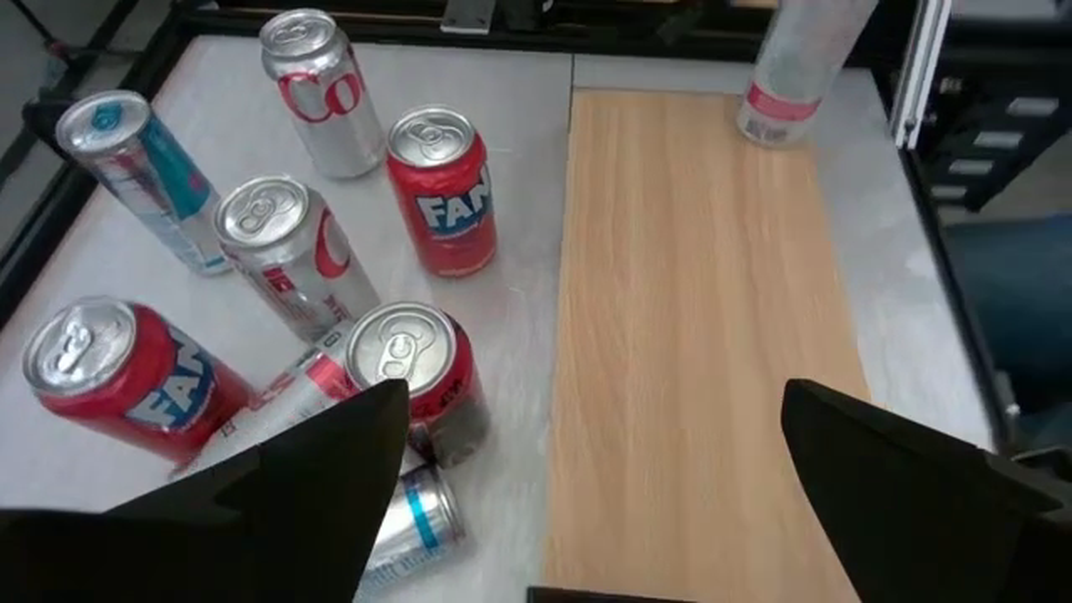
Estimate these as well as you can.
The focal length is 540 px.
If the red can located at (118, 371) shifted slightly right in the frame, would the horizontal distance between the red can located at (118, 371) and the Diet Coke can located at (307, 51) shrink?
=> Yes.
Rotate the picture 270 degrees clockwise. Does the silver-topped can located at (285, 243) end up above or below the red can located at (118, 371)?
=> Above.
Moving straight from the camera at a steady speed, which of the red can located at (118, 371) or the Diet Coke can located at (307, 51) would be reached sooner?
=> The red can.
